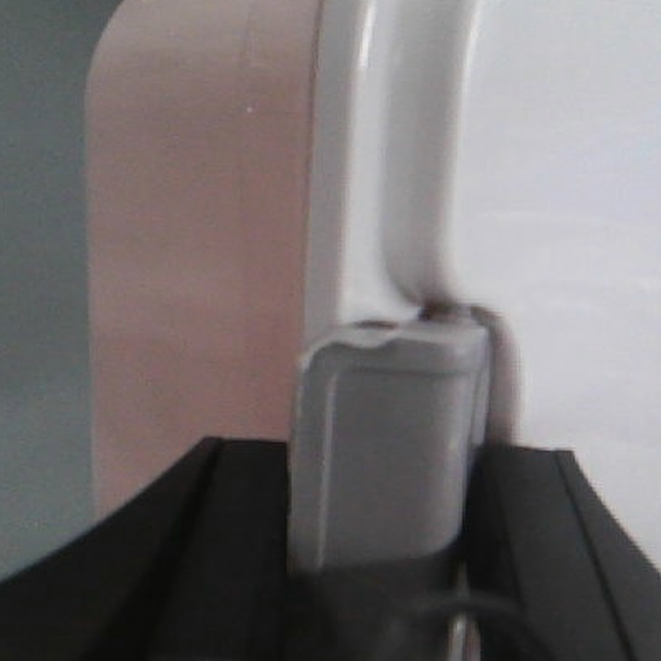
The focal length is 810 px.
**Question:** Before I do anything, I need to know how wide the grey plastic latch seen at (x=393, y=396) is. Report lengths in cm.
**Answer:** 2.3 cm.

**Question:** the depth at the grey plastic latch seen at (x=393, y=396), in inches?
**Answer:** 3.7 in.

